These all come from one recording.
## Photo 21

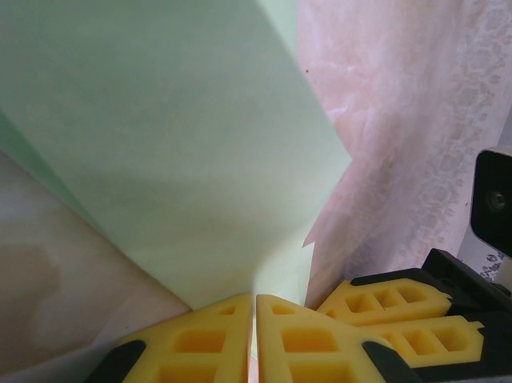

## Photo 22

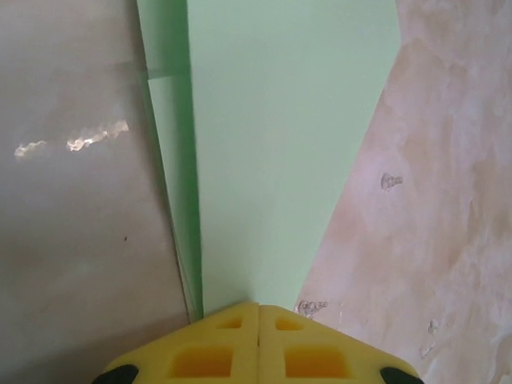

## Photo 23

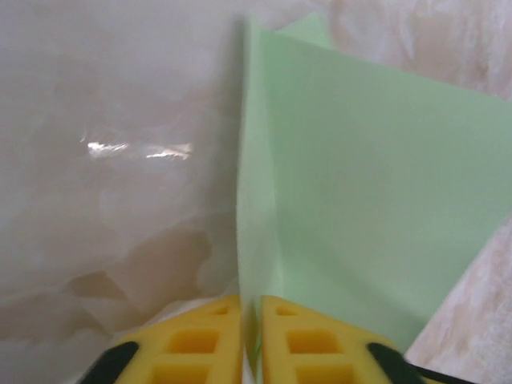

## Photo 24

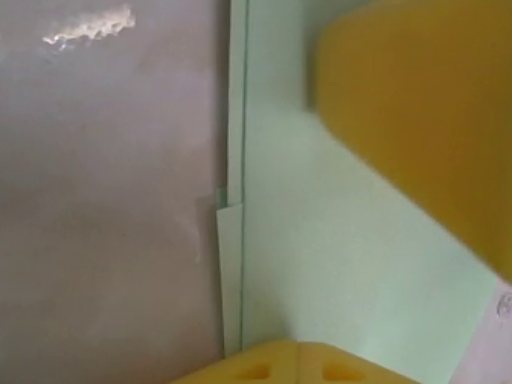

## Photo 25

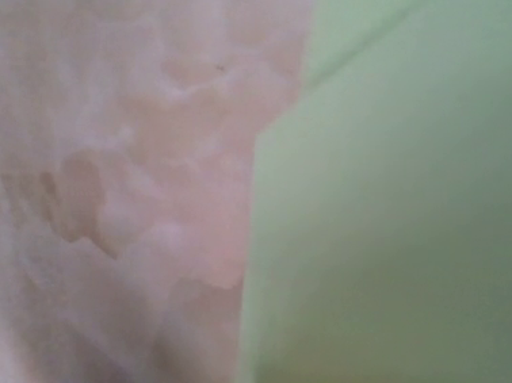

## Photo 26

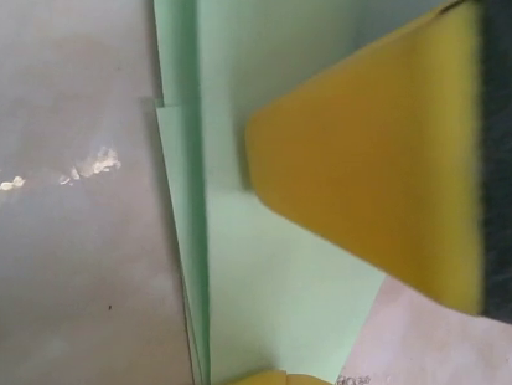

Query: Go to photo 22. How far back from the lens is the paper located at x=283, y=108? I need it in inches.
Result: 3.9
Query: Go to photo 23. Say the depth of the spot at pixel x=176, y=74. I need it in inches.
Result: 3.4
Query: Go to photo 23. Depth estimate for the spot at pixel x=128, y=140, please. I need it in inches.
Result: 3.2
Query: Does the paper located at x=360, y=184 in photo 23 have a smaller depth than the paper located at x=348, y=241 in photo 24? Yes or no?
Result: no
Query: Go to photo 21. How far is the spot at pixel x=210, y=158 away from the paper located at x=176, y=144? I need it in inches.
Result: 0.4
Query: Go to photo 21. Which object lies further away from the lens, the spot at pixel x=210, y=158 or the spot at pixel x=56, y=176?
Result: spot at pixel x=210, y=158
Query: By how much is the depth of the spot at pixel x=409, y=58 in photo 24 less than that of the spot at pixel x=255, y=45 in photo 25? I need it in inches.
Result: 0.9
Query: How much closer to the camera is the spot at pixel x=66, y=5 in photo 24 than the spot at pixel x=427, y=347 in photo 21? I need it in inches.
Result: 1.2
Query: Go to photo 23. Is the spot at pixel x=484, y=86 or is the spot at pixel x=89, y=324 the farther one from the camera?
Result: spot at pixel x=484, y=86
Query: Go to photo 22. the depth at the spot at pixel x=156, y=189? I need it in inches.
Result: 3.1
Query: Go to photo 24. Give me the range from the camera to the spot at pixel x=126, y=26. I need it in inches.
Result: 2.8
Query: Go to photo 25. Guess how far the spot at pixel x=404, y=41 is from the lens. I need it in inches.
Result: 2.7
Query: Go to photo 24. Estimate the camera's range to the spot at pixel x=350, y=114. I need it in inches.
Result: 3.1
